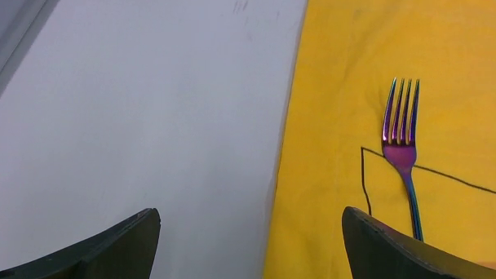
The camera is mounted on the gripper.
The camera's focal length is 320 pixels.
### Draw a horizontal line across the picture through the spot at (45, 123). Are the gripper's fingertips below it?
Yes.

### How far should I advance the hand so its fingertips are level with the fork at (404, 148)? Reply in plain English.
Measured along the approach axis, the fingertips are short of the fork at (404, 148) by 9.3 cm.

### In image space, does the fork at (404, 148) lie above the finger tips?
Yes.

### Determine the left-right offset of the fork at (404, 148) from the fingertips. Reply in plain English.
The side-to-side move that centers the gripper on the fork at (404, 148) is 11.8 cm right.

